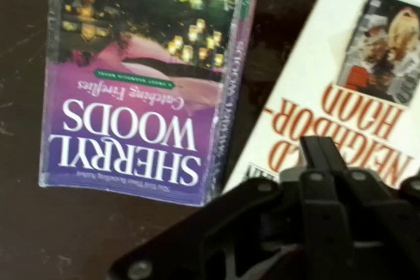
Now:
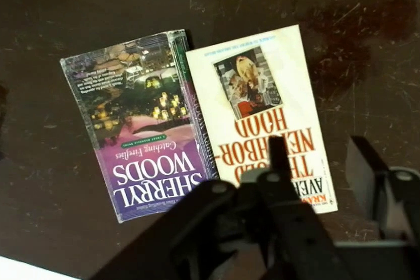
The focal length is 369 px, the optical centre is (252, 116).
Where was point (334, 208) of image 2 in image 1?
hidden
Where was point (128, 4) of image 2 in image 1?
out of view
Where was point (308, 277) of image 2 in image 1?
on the gripper
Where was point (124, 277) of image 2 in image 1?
on the gripper
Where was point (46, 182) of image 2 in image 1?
out of view
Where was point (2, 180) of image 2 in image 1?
out of view
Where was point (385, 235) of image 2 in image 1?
on the gripper
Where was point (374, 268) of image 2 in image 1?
on the gripper
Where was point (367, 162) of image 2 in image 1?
on the gripper
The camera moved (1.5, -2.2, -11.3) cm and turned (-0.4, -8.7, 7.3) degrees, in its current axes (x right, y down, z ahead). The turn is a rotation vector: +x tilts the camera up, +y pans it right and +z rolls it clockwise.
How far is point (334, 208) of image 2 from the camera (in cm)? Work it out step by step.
Match in image 1: hidden, so can't triangulate
Depth by eye ≈ 36.4 cm
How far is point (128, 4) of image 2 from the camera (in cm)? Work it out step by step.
Match in image 1: out of view, so can't triangulate
Depth by eye ≈ 36.2 cm
